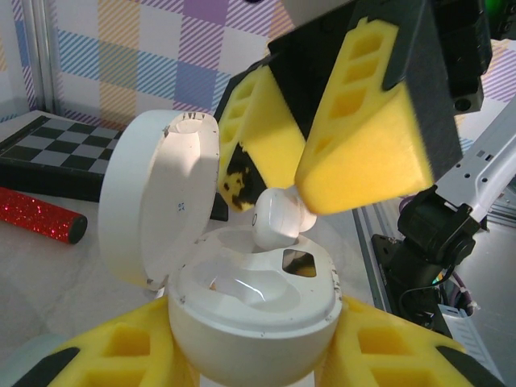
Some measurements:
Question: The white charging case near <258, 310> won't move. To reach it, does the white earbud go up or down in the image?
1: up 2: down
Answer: 2

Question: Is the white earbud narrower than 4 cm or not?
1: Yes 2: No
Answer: 1

